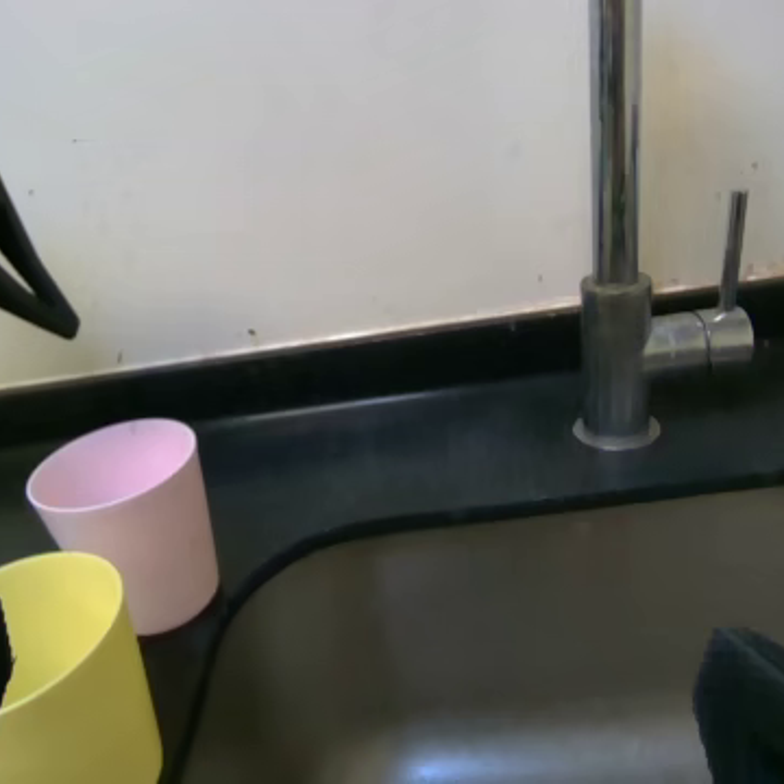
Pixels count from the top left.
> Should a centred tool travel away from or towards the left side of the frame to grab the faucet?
Away from.
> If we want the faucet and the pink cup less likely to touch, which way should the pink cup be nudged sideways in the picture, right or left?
Left.
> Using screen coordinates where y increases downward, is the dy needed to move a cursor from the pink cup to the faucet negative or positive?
Negative.
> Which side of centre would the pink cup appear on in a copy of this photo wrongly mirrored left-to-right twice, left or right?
Left.
